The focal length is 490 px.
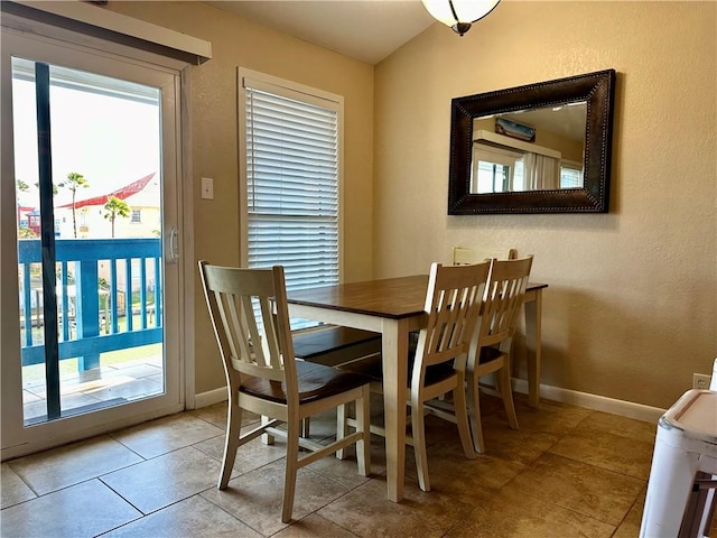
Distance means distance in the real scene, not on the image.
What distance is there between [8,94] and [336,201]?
6.74 feet

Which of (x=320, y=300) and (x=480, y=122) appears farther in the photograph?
(x=480, y=122)

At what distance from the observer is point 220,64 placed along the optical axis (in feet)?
9.26

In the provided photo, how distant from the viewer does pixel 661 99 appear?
2.57m

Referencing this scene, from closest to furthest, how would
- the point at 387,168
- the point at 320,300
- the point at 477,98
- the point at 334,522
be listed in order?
the point at 334,522, the point at 320,300, the point at 477,98, the point at 387,168

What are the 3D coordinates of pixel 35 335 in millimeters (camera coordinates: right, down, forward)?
(-1503, 310, 2258)

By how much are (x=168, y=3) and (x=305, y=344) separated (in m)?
1.93

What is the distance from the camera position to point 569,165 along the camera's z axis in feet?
9.45

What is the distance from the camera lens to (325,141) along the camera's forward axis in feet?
11.5

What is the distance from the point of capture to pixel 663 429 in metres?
1.03

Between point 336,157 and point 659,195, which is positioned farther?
point 336,157

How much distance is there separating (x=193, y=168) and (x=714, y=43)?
2.77 metres

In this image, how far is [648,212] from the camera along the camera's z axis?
2.64m

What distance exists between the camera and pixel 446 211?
137 inches

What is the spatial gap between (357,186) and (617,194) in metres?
1.82

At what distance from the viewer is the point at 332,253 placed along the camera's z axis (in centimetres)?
362

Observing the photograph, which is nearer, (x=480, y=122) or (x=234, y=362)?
(x=234, y=362)

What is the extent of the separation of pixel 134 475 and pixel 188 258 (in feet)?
3.82

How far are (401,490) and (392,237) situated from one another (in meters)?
2.22

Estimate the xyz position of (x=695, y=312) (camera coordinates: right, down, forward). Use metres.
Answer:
(1.75, 0.22, 2.52)

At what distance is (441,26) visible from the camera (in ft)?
11.1

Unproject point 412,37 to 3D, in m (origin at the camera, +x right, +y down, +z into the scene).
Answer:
(0.40, -1.69, 3.55)

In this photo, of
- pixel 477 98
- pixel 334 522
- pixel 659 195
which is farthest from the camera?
pixel 477 98
